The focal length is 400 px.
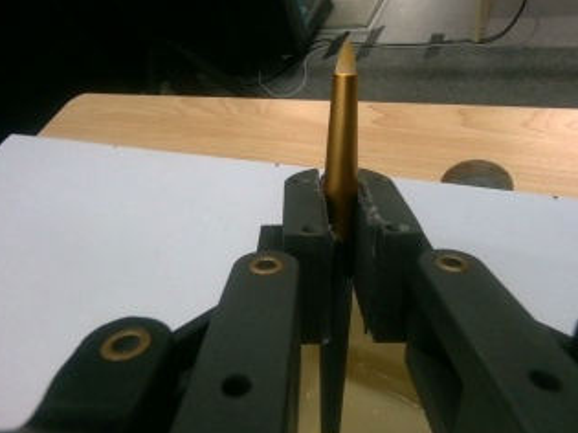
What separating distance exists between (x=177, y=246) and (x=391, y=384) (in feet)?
0.628

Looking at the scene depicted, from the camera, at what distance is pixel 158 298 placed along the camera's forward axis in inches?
11.64

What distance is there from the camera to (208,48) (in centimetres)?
153.1

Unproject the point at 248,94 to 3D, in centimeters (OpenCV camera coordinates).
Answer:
(-15.5, -47.5, 155.7)

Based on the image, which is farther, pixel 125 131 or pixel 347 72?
pixel 125 131

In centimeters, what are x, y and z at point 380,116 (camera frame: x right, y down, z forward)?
(8.4, -9.2, 36.2)

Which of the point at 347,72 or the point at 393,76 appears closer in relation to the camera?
the point at 347,72

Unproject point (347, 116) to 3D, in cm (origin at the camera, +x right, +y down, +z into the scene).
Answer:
(1.5, -2.6, 10.3)

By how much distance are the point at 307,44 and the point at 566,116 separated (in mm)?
1464

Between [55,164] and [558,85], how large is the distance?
1318mm

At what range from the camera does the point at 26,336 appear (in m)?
0.315

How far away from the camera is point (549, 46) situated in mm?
1249

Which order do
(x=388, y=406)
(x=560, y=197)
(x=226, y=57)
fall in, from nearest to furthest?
(x=388, y=406) < (x=560, y=197) < (x=226, y=57)

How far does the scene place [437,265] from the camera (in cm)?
7.3

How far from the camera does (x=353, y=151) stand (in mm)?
103

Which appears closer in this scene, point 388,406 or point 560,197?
point 388,406

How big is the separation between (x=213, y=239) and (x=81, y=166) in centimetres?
21.2

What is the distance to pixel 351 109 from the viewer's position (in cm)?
10.3

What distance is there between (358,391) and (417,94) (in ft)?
4.203

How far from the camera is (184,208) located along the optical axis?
1.118 feet

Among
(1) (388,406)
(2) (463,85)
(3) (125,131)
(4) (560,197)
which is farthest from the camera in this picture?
(2) (463,85)

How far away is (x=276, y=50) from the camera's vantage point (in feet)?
5.144

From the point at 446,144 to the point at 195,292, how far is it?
0.748 feet
